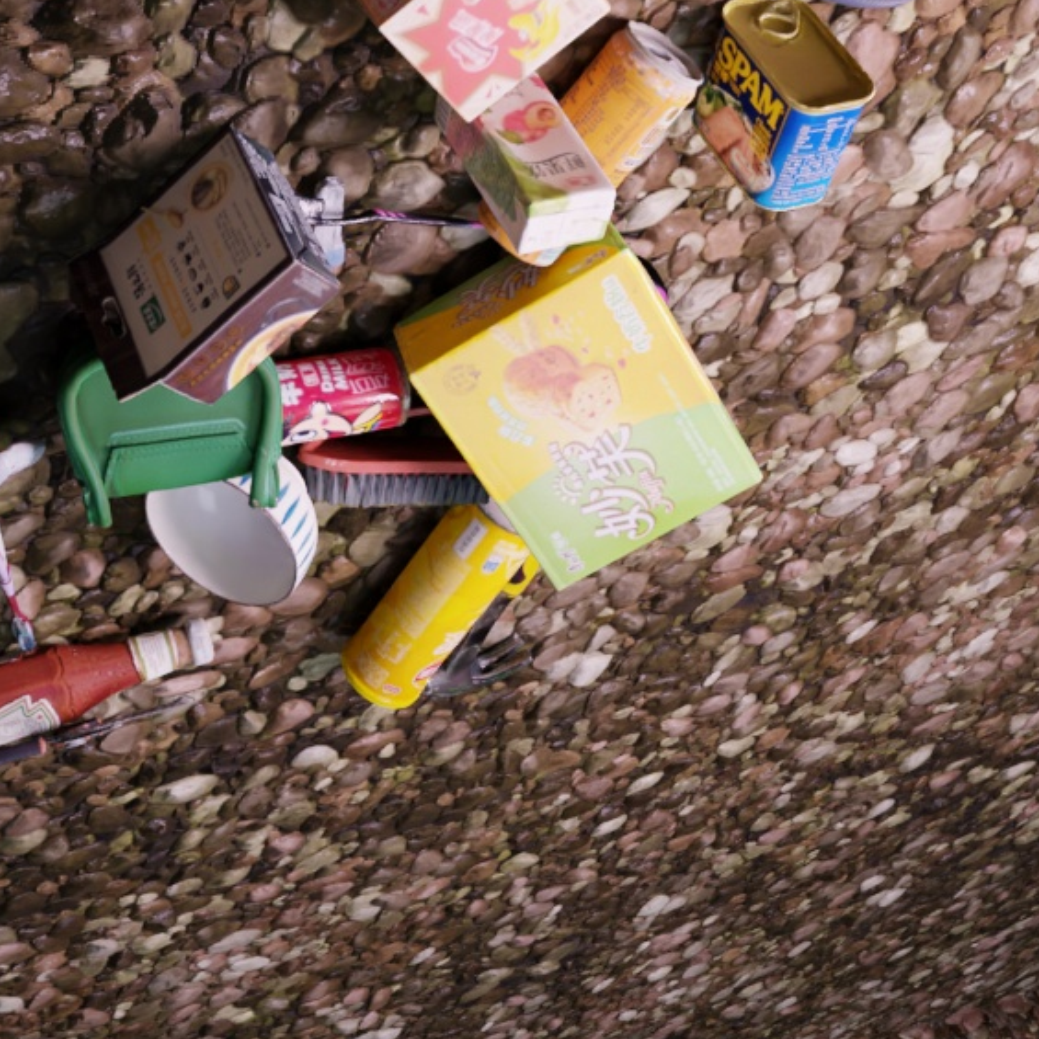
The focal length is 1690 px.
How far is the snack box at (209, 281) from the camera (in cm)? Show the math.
Edge pixels: (113, 389), (322, 200)
Actual size parallel to the image plane ≈ 15.3 cm
Size in pixels = √((322 − 113)² + (389 − 200)²) = 282 px
Distance = focal length × actual size ÷ size in pixels = 1690 × 15.3 ÷ 282 = 91.7 cm
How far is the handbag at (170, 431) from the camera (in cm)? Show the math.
Edge pixels: (63, 436), (283, 436)
Actual size parallel to the image plane ≈ 13.0 cm
Size in pixels = 283 − 63 = 220 px
Distance = focal length × actual size ÷ size in pixels = 1690 × 13.0 ÷ 220 = 99.9 cm
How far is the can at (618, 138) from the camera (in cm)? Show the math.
Edge pixels: (672, 41), (506, 250)
Actual size parallel to the image plane ≈ 15.6 cm
Size in pixels = √((672 − 506)² + (250 − 41)²) = 267 px
Distance = focal length × actual size ÷ size in pixels = 1690 × 15.6 ÷ 267 = 98.7 cm
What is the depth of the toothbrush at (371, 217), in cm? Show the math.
Edge pixels: (301, 208), (479, 226)
Actual size parallel to the image plane ≈ 10.6 cm
Size in pixels = √((479 − 301)² + (226 − 208)²) = 179 px
Distance = focal length × actual size ÷ size in pixels = 1690 × 10.6 ÷ 179 = 100.1 cm
